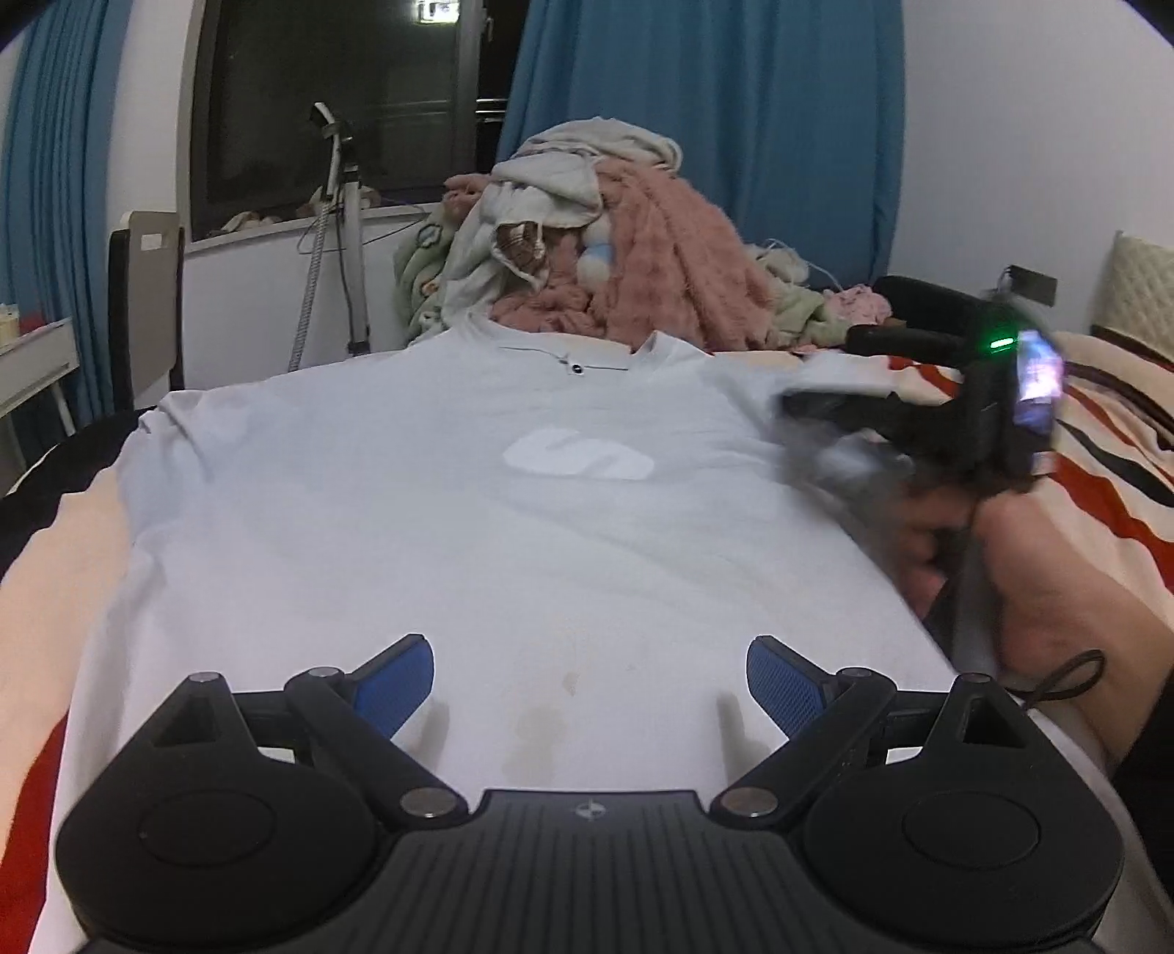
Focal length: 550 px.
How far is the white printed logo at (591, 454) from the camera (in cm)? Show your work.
True size ≈ 9.8 cm
Edge pixels: (505, 449), (652, 458)
Size in the image = √((652 − 505)² + (458 − 449)²) = 147 px
Distance = focal length × true size / size in the image = 550 × 9.8 / 147 = 36.7 cm
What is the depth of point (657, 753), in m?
0.18
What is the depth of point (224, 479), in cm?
31.7
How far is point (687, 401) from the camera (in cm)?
46.6
